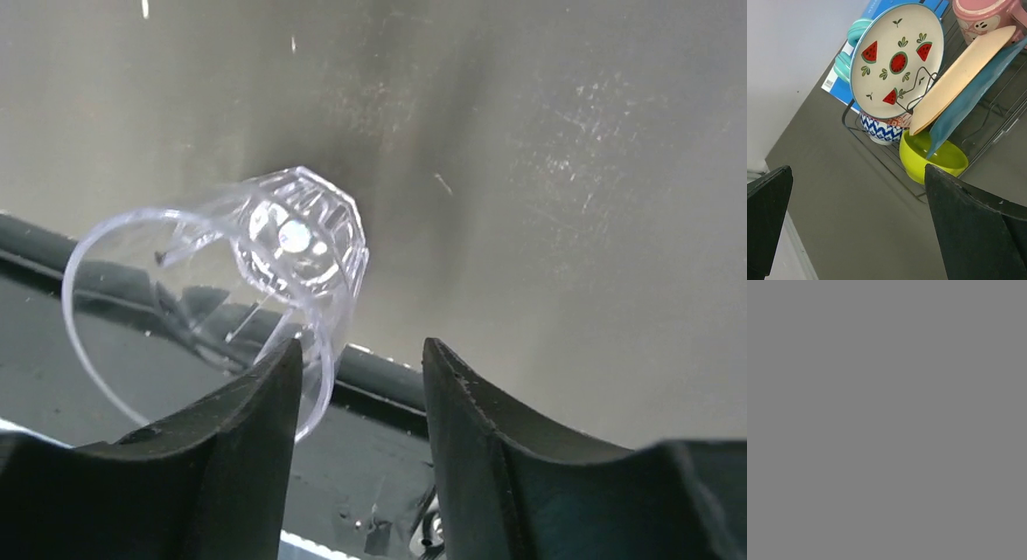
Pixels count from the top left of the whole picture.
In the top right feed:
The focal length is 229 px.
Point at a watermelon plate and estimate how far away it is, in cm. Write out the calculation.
Location: (896, 58)
Edge pixels: (892, 72), (904, 53)
Size in pixels = sqrt((904 - 892)^2 + (72 - 53)^2) = 22 px
Physical size ≈ 3.9 cm
Depth = focal length * physical size / size in pixels = 229 * 3.9 / 22 = 40.6 cm
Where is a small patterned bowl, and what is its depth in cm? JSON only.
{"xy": [881, 129], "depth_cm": 39.2}
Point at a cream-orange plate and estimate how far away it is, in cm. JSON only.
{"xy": [963, 75], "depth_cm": 25.7}
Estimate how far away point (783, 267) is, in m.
0.603
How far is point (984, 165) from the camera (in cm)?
38.7
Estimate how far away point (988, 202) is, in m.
0.084
